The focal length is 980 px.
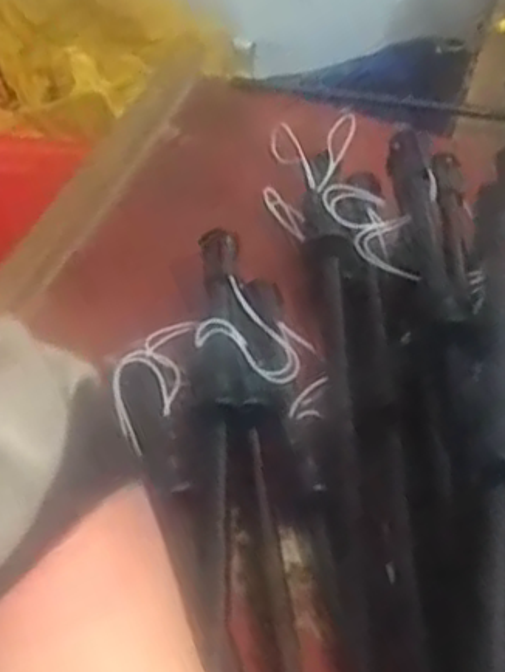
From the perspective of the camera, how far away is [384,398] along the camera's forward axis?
480 millimetres

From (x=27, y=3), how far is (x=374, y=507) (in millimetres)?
1024

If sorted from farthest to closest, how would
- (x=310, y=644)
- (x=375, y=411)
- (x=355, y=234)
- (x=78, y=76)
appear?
(x=78, y=76) > (x=355, y=234) > (x=375, y=411) > (x=310, y=644)

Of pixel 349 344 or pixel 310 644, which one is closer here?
pixel 310 644

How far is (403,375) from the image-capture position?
482 millimetres

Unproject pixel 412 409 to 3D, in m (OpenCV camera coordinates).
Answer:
(0.077, 0.035, 0.466)

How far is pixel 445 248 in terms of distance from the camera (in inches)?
20.09

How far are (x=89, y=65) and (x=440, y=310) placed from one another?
37.89 inches

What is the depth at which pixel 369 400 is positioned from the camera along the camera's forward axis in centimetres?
48.3

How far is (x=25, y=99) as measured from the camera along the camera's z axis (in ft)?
4.351

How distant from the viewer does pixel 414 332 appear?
49.4cm

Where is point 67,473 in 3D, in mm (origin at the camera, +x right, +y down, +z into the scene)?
(-48, 36, 264)

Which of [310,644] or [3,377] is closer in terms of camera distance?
[3,377]

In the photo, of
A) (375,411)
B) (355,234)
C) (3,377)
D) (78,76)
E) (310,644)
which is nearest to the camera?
(3,377)

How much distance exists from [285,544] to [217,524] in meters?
0.042

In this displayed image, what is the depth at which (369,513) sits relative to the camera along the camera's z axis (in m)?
0.448

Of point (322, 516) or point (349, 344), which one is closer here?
point (322, 516)

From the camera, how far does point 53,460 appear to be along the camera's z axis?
0.260m

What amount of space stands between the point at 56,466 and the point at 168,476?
19.4cm

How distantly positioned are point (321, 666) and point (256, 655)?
0.091ft

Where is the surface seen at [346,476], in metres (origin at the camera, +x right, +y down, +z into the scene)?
(0.044, 0.065, 0.461)

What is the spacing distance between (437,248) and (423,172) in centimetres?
4.6

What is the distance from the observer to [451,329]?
1.570 feet
